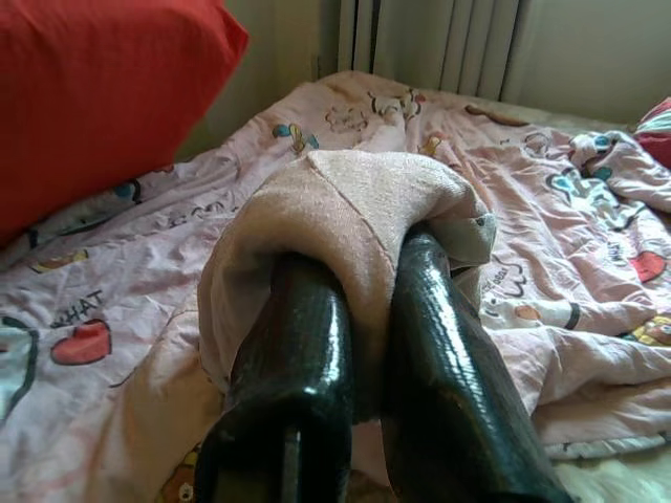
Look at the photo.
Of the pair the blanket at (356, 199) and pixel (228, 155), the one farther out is pixel (228, 155).
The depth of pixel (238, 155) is 84.2 cm.
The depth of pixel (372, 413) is 6.5 cm.
